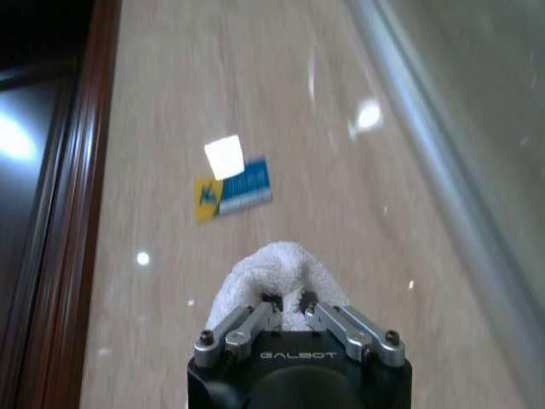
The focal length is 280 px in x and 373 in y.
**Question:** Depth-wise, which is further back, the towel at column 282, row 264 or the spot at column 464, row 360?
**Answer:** The spot at column 464, row 360, I'd say.

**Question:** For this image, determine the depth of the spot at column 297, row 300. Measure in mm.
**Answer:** Its depth is about 188 millimeters.

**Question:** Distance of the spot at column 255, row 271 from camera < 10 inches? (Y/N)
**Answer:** Y.

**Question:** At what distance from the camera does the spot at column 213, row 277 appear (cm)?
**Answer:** Approximately 36 centimeters.

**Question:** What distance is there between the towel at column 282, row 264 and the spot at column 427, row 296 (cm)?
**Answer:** Roughly 23 centimeters in a straight line.

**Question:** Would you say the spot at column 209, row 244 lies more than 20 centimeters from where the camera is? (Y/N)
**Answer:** Y.

